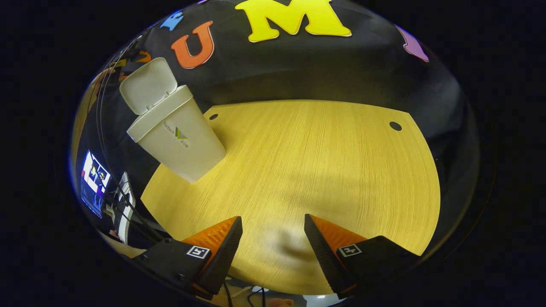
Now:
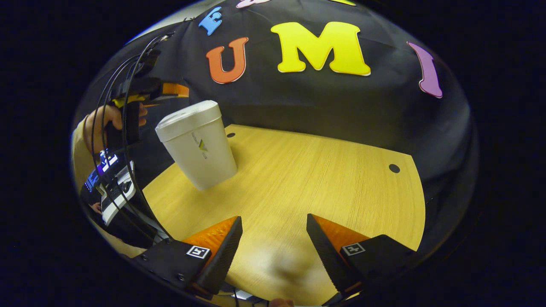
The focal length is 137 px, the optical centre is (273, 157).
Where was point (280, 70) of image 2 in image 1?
[251, 40]
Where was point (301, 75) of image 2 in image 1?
[276, 42]
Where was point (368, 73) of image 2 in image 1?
[349, 34]
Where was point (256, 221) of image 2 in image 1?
[257, 205]
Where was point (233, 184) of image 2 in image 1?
[225, 168]
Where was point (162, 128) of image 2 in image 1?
[133, 127]
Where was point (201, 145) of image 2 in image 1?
[177, 133]
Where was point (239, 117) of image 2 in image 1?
[218, 96]
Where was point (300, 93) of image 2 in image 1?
[277, 58]
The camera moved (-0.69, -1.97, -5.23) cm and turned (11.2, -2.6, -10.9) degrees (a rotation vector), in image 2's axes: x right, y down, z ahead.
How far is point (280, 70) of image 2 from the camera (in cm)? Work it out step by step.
In image 1: (251, 40)
Lens distortion: too large to triangulate
Depth ≈ 46.1 cm
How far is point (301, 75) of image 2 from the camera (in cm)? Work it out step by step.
In image 1: (276, 42)
Lens distortion: too large to triangulate
Depth ≈ 44.0 cm
